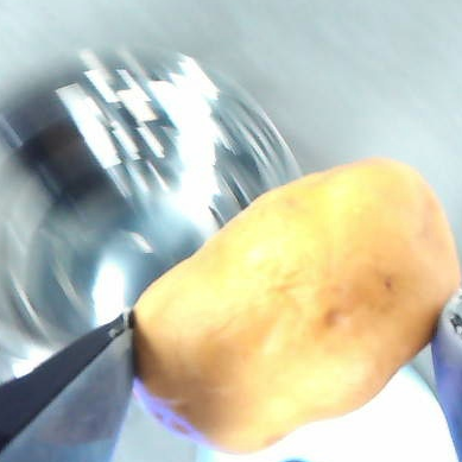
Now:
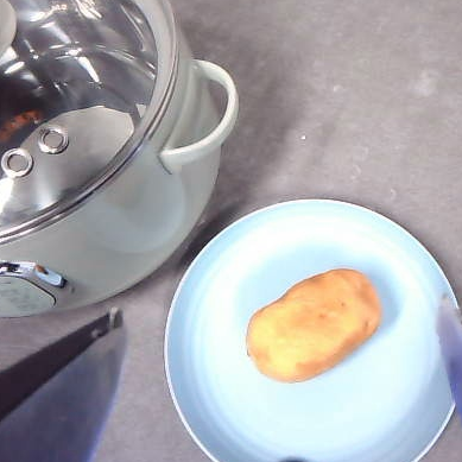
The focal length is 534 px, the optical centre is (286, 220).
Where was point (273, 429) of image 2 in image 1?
out of view
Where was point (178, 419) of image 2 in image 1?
out of view
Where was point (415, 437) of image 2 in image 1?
out of view
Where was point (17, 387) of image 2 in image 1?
on the gripper
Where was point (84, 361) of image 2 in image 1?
on the gripper
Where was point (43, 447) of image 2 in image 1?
on the gripper
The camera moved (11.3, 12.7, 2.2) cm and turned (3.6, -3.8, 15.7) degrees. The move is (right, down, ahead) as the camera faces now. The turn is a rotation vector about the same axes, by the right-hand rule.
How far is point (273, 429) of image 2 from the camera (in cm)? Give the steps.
In image 1: out of view, so can't triangulate
Estimated depth ~ 35.6 cm
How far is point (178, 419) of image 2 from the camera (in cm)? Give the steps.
In image 1: out of view, so can't triangulate
Estimated depth ~ 36.6 cm
